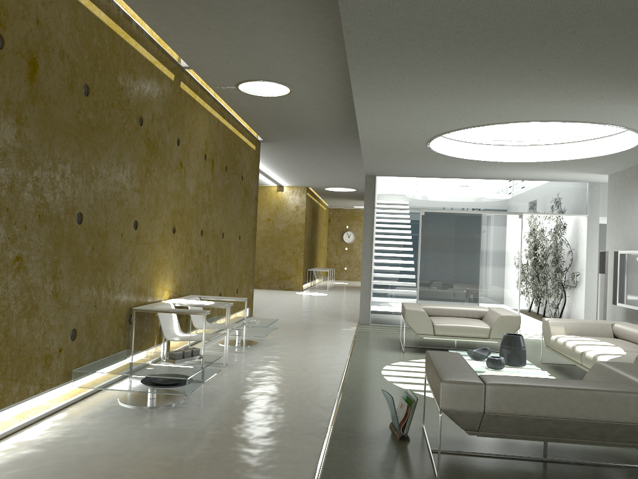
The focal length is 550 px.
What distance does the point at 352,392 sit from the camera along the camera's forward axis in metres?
5.05

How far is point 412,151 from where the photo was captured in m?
7.61

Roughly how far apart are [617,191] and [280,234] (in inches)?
421

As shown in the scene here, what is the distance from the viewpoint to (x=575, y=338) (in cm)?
615

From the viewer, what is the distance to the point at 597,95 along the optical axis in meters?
4.68

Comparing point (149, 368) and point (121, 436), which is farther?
point (149, 368)

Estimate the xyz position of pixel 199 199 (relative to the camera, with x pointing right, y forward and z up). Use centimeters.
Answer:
(-154, 712, 51)

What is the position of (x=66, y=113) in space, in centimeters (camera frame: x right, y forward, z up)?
(-185, 405, 92)

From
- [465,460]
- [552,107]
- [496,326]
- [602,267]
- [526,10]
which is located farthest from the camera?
[602,267]

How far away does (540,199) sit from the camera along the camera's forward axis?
32.0 feet

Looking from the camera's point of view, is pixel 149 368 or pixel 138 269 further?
pixel 138 269

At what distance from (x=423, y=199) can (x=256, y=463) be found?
24.1 feet

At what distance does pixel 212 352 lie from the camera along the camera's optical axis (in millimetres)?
6672

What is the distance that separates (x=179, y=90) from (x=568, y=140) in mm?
5235

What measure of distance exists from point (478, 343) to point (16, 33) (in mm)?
7084

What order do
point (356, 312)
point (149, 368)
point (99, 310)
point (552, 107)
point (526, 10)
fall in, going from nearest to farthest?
1. point (526, 10)
2. point (149, 368)
3. point (99, 310)
4. point (552, 107)
5. point (356, 312)

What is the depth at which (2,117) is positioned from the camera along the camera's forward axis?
337cm

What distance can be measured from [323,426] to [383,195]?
649 cm

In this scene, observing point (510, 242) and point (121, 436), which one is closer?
point (121, 436)

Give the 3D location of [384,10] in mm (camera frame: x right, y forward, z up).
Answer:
(386, 3242, 1340)

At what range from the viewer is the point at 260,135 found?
32.5 feet

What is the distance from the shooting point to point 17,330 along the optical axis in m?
3.60

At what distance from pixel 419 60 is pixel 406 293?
6387 mm
